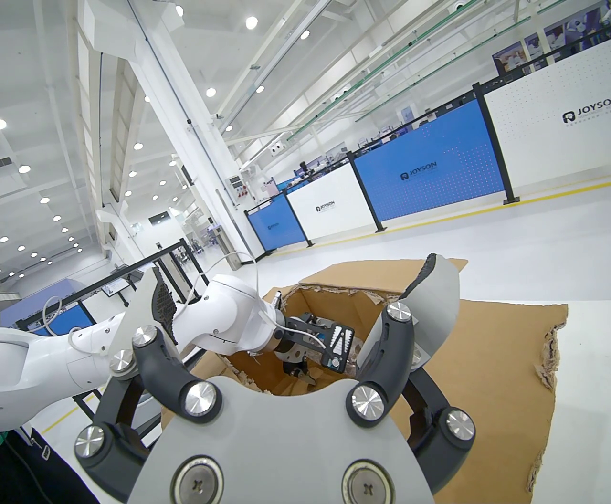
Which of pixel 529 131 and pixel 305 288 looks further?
pixel 529 131

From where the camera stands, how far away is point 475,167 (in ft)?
7.42

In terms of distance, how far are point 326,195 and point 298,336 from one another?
341.5cm

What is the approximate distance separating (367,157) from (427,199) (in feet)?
3.01

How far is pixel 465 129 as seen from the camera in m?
2.17

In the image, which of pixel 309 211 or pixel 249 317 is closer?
pixel 249 317

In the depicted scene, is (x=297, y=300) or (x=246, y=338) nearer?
(x=246, y=338)

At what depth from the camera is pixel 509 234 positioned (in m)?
1.71

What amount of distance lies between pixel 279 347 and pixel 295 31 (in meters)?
5.04

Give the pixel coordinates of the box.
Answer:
[478, 343]

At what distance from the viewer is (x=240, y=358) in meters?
0.42

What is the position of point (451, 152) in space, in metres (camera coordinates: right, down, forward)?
(1.746, -1.009, 2.338)

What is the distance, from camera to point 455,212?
8.549 feet

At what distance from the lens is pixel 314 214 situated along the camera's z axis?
390.5cm

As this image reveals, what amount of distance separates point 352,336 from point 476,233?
7.531ft

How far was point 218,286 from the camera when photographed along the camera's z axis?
32.0 centimetres

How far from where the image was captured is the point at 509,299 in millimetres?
1187

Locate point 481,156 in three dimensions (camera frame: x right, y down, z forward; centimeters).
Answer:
(196.4, -91.9, 218.0)
